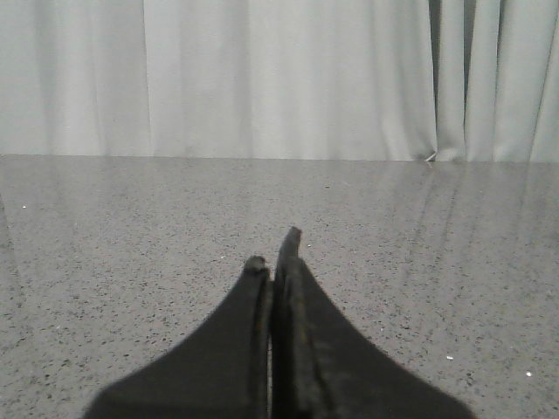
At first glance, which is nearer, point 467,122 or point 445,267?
point 445,267

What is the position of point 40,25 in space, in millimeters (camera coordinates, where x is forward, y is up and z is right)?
(712, 271, -395)

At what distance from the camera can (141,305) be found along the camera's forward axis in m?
0.316

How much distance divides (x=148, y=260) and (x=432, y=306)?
0.799 ft

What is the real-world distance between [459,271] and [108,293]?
0.293 meters

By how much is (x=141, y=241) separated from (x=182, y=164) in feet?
1.076

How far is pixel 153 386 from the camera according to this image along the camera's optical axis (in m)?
0.056

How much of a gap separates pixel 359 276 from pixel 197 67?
514 millimetres

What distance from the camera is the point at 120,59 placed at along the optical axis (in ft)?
2.396

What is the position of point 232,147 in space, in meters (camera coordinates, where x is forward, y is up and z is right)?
(0.791, 0.078, -0.088)

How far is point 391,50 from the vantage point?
29.06 inches

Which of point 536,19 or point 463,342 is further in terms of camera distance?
point 536,19

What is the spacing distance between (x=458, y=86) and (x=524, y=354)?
592 mm

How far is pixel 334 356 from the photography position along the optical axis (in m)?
0.068

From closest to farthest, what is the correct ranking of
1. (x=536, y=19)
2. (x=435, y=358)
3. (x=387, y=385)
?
(x=387, y=385)
(x=435, y=358)
(x=536, y=19)

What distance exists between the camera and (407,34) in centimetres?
73.0

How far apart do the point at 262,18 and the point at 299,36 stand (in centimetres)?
6.7

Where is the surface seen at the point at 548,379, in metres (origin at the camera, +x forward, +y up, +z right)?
(0.248, -0.109, 0.155)

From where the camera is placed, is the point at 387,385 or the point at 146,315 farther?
the point at 146,315

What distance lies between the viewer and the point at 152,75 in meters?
0.740

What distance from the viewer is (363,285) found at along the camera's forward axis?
0.349 meters

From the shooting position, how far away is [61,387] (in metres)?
0.237

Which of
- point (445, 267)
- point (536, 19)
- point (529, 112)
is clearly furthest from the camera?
point (529, 112)
